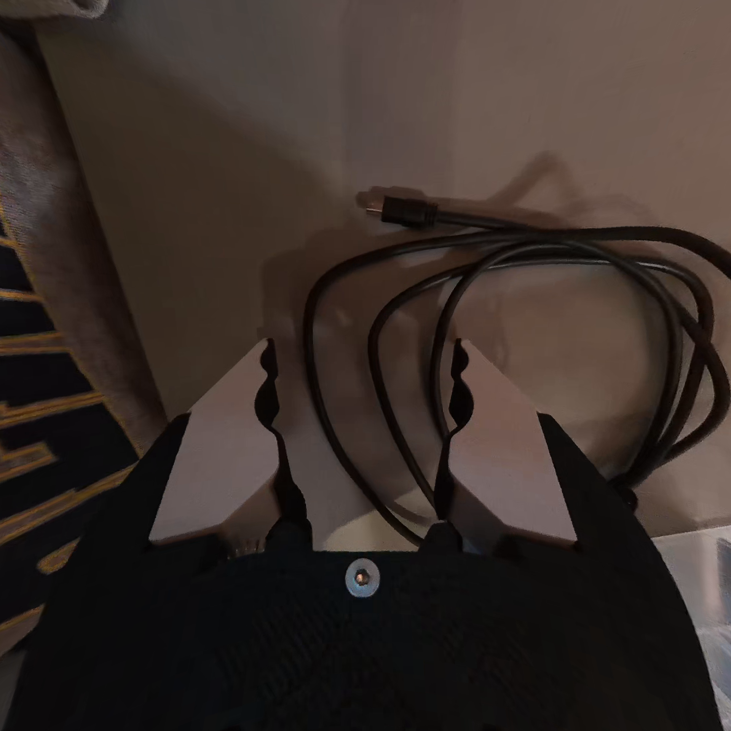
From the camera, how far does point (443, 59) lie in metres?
0.13

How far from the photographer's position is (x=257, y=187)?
14.5cm

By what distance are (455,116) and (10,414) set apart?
0.721 ft

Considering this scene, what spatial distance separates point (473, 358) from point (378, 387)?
0.05 metres

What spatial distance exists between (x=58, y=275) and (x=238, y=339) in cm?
8.3

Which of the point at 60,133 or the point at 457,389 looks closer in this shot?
the point at 457,389

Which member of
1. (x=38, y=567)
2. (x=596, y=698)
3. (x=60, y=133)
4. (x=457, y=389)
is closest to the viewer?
(x=596, y=698)

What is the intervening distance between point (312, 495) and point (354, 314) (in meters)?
0.10

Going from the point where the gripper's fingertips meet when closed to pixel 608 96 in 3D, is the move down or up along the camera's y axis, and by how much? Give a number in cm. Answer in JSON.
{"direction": "up", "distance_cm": 10.4}

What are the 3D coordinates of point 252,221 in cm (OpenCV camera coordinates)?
(-5.4, -6.9, 14.8)

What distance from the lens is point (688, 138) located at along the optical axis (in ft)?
0.44

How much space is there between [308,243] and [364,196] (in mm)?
35

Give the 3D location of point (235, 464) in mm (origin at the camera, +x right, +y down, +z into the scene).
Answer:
(-32, 24, 74)

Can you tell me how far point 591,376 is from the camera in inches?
6.14

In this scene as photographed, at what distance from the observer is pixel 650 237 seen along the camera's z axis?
0.441 ft

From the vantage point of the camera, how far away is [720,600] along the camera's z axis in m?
0.16

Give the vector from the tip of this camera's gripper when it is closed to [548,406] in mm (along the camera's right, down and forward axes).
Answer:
(96, 35, 6)

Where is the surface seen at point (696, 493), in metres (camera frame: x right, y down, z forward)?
(0.178, 0.069, 0.165)

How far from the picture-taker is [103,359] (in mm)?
154

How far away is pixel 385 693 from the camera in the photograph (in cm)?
3.9

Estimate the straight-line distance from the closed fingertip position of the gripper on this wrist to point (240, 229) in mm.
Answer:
80

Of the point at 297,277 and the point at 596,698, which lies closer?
the point at 596,698

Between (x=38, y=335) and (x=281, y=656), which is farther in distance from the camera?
(x=38, y=335)

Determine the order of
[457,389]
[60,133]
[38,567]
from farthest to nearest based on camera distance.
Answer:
[60,133] > [38,567] > [457,389]

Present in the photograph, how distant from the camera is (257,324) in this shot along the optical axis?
6.17 inches

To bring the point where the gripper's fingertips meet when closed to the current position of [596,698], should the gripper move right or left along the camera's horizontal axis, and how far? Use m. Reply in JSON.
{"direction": "right", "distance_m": 0.029}

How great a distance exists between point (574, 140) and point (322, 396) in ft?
0.55
